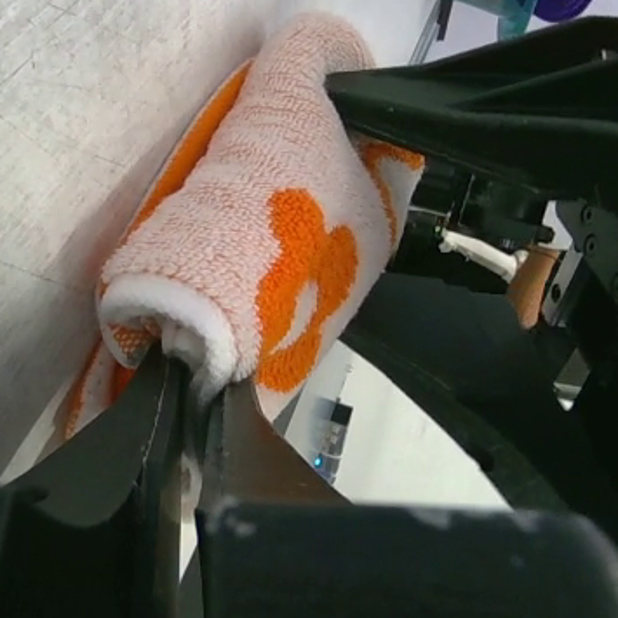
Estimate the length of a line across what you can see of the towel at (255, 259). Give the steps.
Real span ≈ 5.7 cm
Edge pixels: (148, 192), (348, 318)
Apparent span = √((348 − 148)² + (318 − 192)²) = 236 px
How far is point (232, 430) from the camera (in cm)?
9.7
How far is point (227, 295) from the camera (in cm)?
12.7
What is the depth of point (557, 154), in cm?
14.6
